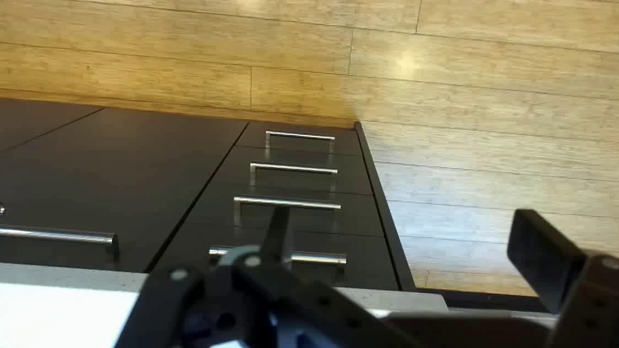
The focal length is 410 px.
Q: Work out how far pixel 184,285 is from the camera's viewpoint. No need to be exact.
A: 104 mm
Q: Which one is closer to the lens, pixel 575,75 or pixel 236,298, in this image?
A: pixel 236,298
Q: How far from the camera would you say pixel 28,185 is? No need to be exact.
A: 696 mm
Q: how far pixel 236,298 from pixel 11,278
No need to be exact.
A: 469 mm
